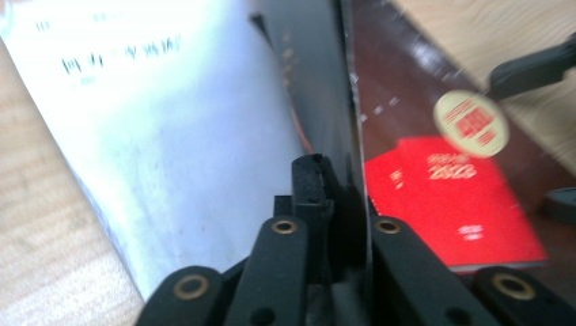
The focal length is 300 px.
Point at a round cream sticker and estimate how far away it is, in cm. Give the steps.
Location: (469, 118)
Endpoints: (444, 95), (498, 149)
Apparent span = √((498 − 444)² + (149 − 95)²) = 76 px
True span ≈ 4.3 cm
Distance = focal length × true span ÷ apparent span = 300 × 4.3 ÷ 76 = 17.0 cm
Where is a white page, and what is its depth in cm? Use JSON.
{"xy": [151, 75], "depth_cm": 14.4}
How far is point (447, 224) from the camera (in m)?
0.14
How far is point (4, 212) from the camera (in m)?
0.11
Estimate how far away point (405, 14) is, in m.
0.22
